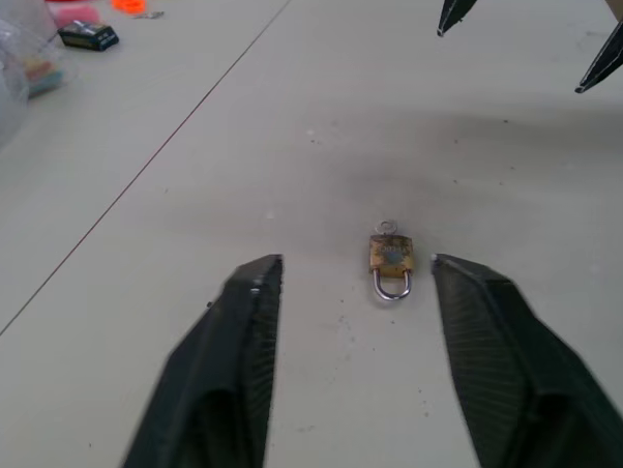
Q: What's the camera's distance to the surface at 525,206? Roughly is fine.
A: That's 25 centimeters.
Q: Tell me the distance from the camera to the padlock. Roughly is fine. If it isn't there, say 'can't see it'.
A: It's 22 centimeters away.
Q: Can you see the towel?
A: Nope.
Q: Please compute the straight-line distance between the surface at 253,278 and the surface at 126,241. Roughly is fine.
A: Roughly 19 centimeters.
